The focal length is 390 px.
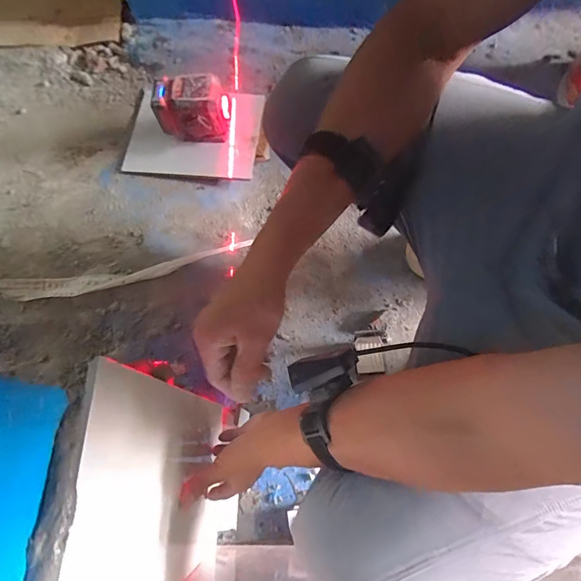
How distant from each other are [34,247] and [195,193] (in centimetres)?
33.3

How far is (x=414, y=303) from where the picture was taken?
0.76m

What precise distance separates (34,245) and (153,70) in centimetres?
48.3

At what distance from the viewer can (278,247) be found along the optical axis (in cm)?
33.6

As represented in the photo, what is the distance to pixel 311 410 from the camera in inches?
14.97

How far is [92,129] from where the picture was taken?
864mm

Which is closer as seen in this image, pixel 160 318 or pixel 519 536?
pixel 519 536

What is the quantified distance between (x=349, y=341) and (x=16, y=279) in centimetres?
64.9

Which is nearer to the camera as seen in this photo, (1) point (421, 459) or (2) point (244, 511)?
(1) point (421, 459)

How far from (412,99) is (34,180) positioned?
79.6cm

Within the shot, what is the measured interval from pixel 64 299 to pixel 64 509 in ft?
1.84

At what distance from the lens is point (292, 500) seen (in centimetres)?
64.5

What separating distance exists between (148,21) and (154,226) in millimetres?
513

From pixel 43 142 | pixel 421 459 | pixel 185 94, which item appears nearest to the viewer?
pixel 421 459

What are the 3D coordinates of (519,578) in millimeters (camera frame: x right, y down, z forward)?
(183, 230, 308)

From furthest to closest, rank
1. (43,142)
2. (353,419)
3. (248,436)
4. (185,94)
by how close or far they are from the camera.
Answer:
(43,142)
(185,94)
(248,436)
(353,419)

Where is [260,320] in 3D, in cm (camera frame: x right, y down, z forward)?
(-2.6, 2.6, 33.5)

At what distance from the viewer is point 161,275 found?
728mm

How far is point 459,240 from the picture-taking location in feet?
1.32

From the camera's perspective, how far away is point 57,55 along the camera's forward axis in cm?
88.1

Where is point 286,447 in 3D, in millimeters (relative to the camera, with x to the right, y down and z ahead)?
(-4, 165, 405)

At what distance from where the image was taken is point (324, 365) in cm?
38.7

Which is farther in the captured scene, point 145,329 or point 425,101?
point 145,329
